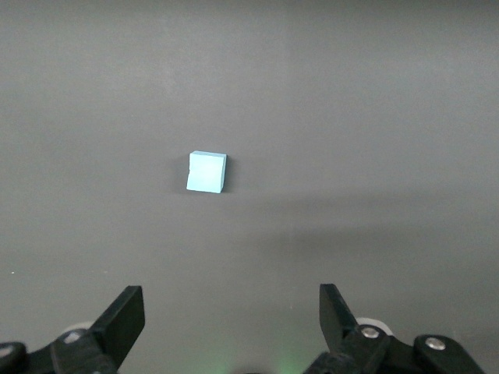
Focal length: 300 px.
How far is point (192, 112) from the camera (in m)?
0.543
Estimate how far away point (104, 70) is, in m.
0.526
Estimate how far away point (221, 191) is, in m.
0.575
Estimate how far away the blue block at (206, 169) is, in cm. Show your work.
Physical size ≈ 6.9 cm
Edges: (204, 192), (208, 152)
Apparent size = √((208 - 204)² + (192 - 152)²) = 40 px
Depth = focal length · physical size / apparent size = 300 · 6.9 / 40 = 51.8 cm
